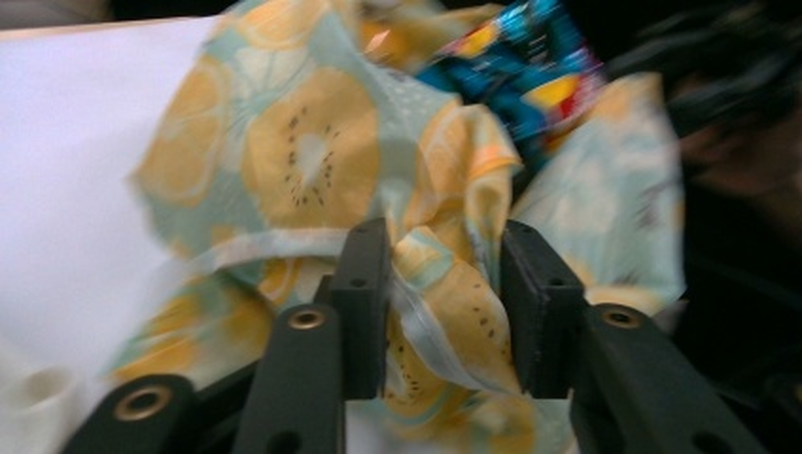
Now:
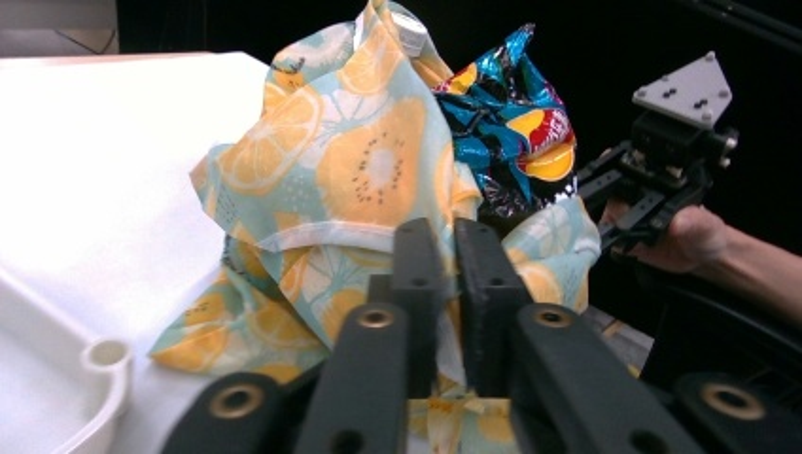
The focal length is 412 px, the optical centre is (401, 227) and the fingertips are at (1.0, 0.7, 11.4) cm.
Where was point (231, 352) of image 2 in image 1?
[202, 364]
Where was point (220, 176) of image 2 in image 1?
[147, 188]
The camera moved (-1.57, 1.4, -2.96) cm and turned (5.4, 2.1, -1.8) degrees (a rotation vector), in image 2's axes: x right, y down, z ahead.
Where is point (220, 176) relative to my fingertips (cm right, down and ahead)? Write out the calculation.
In image 1: (147, 188)
Lens distortion: small
Without the rotation = (147, 188) rotated by (-5.4, -2.1, 1.8) degrees = (128, 218)
Shift in x = 128 - 220 = -92 px
Pixels from centre = 128 - 401 = -273 px
Depth = (focal length × move right - pixels from centre × move ahead) / shift = (412 × (-1.57) - (-273) × (-2.96)) / (-92) = (-646.84 - 808.08) / (-92) = -1454.92 / (-92) = 15.8 cm
Right of the camera = (x - centre x) × depth / focal length = (220 - 401) × 15.8 / 412 = -6.9 cm
Down from the camera = (y - centre y) × depth / focal length = (176 - 227) × 15.8 / 412 = -2.0 cm
From the fingertips = (right, down, depth) - fingertips = (-6.9, -2.0, 15.8) - (1.0, 0.7, 11.4) = (-7.9, -2.7, 4.4) cm
Between the fingers? no
